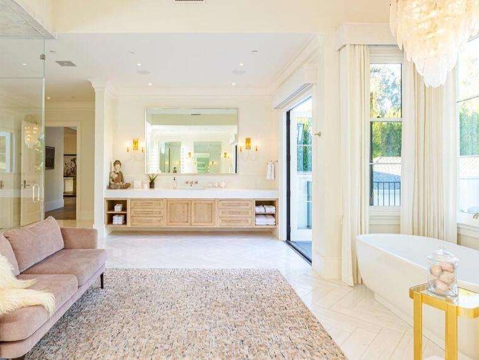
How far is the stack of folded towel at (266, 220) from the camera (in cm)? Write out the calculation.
Opposite edges: (254, 219), (275, 219)
Real size ~ 39.5 cm
Size in the image = 275 - 254 = 21 px
Focal length ~ 290 px
Depth = focal length * real size / size in the image = 290 * 39.5 / 21 = 545.5 cm
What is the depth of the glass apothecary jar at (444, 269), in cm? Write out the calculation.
Opposite edges: (441, 247), (441, 296)
Real size ~ 27.8 cm
Size in the image = 296 - 247 = 49 px
Depth = focal length * real size / size in the image = 290 * 27.8 / 49 = 164.5 cm
